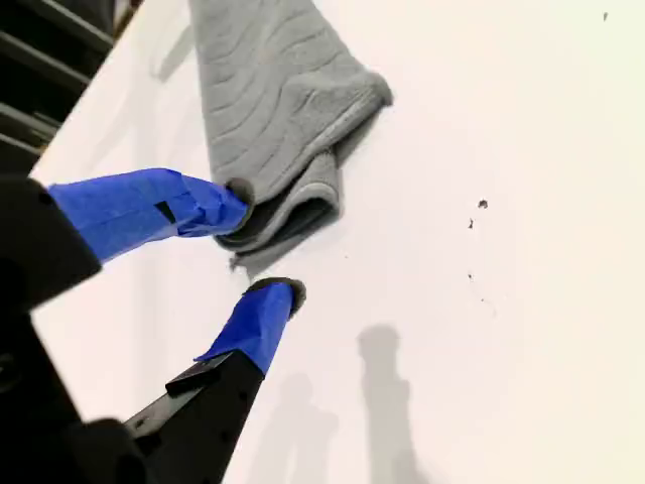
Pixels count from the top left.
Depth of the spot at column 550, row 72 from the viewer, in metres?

0.179m

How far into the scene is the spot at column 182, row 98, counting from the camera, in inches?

16.3in

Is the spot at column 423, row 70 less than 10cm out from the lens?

No

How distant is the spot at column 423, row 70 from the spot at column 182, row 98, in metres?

0.263m

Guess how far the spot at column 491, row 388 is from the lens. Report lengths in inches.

6.2in

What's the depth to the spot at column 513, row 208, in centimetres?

17.4cm

